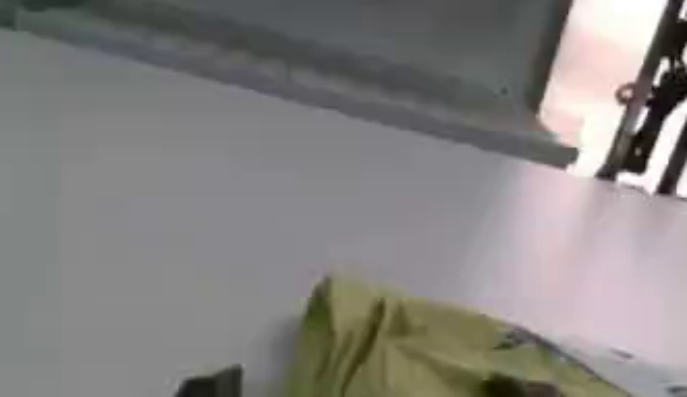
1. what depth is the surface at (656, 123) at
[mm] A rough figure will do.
Approximately 1314 mm.
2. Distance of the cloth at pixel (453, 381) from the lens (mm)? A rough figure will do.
Approximately 219 mm.
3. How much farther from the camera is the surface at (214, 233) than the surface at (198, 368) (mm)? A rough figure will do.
Approximately 103 mm.
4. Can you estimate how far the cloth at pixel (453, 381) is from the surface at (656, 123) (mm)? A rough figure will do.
Approximately 1245 mm.
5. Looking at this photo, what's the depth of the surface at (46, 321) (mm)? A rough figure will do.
Approximately 230 mm.
